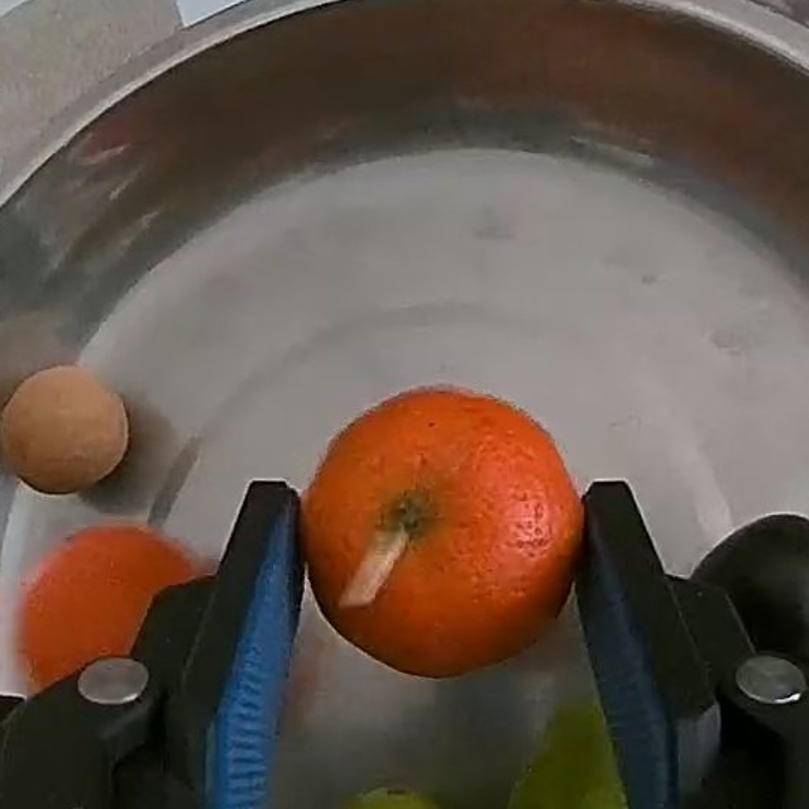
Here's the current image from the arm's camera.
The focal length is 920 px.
Query: Suppose the orange at (439, 511) doesn't move. Would the steel bowl at (614, 198) have to travel farther from the camera or closer to the camera to reach it?
Result: Closer.
Query: Is the orange at (439, 511) more than 60 millimeters wide? (yes/no)
Result: No.
Query: Looking from the orange at (439, 511) in the image, is the steel bowl at (614, 198) up or down?
Result: Up.
Query: The orange at (439, 511): which way does the steel bowl at (614, 198) have to move to get there, right or left?
Result: Left.
